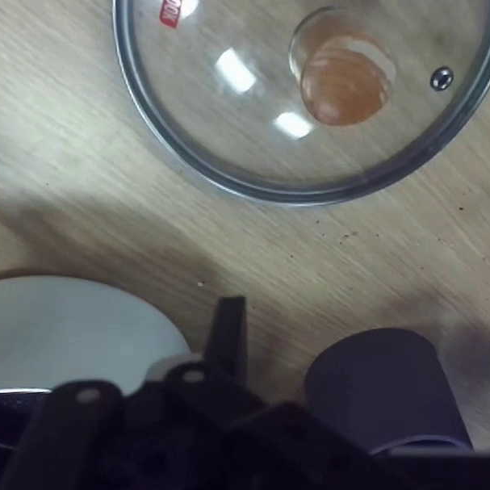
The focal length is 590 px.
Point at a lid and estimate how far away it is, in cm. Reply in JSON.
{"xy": [310, 60], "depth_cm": 22.9}
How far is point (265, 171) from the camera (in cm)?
29.5
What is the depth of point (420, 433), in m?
0.327
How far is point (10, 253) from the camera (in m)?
0.300
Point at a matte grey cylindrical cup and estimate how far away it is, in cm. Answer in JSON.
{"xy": [378, 391], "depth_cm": 35.0}
